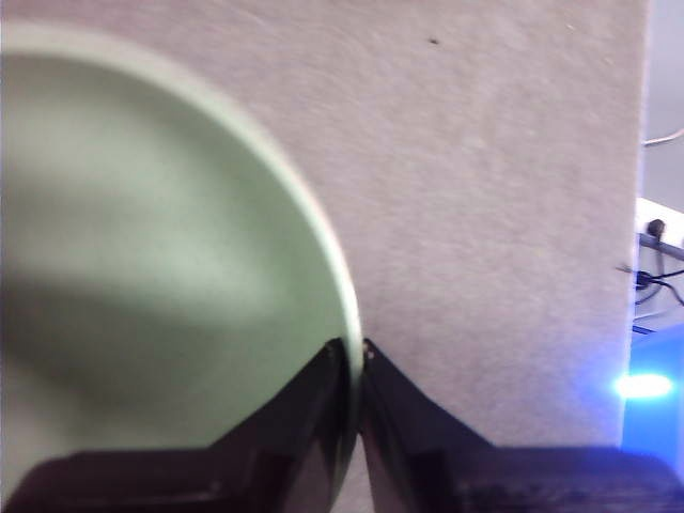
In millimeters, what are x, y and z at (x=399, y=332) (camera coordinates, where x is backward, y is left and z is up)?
(-240, -24, -38)

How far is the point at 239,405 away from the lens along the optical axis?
0.149 metres

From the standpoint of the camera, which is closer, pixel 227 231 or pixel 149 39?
pixel 227 231

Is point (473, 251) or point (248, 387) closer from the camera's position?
point (248, 387)

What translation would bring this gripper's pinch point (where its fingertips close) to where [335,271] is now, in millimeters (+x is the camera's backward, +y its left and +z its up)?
(-2, 4, 23)

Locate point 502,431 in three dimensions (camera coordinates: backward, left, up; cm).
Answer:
(-23.3, -7.3, -8.3)

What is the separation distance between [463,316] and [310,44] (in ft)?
0.568

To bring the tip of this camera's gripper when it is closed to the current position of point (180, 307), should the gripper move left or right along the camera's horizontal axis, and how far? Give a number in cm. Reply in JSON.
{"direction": "left", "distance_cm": 5.4}

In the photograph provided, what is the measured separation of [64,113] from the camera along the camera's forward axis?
12.6 centimetres

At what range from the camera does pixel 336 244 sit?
23.3 centimetres

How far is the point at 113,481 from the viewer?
53 millimetres

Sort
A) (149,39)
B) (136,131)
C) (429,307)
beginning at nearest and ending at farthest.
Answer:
(136,131) < (429,307) < (149,39)

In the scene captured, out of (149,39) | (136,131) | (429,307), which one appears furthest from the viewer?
(149,39)

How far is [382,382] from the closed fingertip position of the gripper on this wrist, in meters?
0.030

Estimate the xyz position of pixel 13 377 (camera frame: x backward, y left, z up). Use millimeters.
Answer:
(-149, 103, -37)

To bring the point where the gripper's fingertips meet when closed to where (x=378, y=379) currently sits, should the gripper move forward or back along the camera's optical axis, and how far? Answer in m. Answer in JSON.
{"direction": "back", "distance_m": 0.028}

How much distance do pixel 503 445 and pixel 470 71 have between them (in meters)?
0.202

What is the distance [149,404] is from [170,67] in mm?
189

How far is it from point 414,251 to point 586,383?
106 millimetres

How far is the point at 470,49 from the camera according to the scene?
28.4 centimetres

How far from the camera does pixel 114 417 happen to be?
0.154m

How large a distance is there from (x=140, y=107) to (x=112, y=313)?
66 millimetres

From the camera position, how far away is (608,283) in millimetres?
255

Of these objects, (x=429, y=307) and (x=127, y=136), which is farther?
(x=429, y=307)

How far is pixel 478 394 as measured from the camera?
0.774 ft

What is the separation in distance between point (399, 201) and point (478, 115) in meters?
0.070

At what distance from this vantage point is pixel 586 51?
28.9 centimetres
